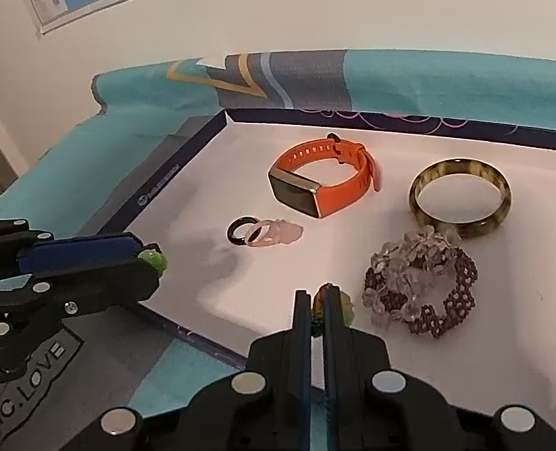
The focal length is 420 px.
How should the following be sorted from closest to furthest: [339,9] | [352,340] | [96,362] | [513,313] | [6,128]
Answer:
[352,340]
[513,313]
[96,362]
[339,9]
[6,128]

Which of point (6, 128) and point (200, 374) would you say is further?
point (6, 128)

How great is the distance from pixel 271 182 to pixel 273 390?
19.9cm

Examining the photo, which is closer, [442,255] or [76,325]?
[442,255]

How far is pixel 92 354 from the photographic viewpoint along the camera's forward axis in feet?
0.78

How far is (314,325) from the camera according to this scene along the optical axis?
0.11 metres

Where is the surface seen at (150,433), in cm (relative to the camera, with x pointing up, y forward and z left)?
(-4.1, 7.2, 2.6)

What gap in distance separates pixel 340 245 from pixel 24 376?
9.23 inches

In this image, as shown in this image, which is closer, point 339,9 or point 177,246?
point 177,246

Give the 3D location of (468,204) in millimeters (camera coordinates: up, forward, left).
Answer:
(11, 225, -112)

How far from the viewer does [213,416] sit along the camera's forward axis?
70 millimetres

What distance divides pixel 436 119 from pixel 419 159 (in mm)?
30

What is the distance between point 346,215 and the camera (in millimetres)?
252

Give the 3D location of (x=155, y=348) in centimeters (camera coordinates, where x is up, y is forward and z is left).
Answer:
(-7.2, 22.7, 7.2)

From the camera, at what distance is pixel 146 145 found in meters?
0.41

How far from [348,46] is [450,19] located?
9.8cm

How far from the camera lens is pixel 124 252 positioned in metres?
0.19

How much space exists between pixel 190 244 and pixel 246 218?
0.140ft

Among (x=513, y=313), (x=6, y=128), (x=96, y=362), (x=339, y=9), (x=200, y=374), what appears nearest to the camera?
(x=513, y=313)

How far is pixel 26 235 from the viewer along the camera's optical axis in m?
0.18

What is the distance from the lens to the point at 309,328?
10.3 cm

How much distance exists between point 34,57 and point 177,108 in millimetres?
493

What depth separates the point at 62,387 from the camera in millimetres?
223
